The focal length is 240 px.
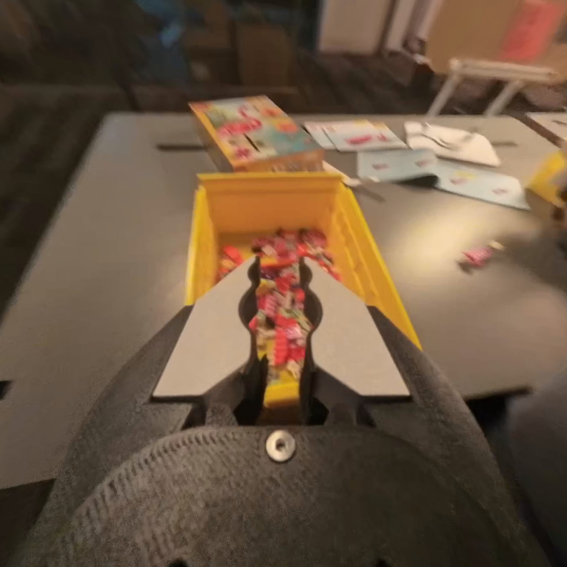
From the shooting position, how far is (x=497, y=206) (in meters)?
0.511

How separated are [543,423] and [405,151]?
0.592 meters

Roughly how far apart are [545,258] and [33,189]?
2.285 metres

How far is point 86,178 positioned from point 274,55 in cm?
270.6

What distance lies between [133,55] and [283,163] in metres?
3.735

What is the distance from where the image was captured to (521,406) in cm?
25.7

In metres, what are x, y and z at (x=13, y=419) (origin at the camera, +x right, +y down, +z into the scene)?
(-0.283, 0.143, 0.249)

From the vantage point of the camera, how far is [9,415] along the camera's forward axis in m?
0.251

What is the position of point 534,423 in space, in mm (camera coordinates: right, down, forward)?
(226, 126, 214)

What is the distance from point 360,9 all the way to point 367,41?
1.142 feet

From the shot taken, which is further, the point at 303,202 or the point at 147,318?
the point at 303,202

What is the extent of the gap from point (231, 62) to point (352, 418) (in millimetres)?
3293

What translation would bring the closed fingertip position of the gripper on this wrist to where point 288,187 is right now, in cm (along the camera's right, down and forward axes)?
(0.8, -13.1, 21.2)

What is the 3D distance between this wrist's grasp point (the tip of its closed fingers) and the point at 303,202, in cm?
26.4

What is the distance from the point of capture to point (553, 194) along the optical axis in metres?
0.516

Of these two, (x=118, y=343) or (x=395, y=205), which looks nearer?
(x=118, y=343)

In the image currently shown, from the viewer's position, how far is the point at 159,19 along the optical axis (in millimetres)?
2744

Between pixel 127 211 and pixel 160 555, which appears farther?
pixel 127 211

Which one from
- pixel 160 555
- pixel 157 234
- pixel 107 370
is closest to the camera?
pixel 160 555

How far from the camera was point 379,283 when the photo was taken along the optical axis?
27.3cm

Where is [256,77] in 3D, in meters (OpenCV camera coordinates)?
(-0.269, -2.075, 2.394)

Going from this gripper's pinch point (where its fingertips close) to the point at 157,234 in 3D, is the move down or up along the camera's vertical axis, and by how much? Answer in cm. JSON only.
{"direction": "up", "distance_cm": 6.7}

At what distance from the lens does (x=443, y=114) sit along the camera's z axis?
238.9 centimetres

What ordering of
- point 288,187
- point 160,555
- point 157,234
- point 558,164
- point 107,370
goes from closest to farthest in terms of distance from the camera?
1. point 160,555
2. point 107,370
3. point 288,187
4. point 157,234
5. point 558,164

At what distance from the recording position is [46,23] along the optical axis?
102.00 inches

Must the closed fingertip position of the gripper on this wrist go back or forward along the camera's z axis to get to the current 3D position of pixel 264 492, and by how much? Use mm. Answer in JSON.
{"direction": "back", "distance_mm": 108}

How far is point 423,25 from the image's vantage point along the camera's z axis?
3432mm
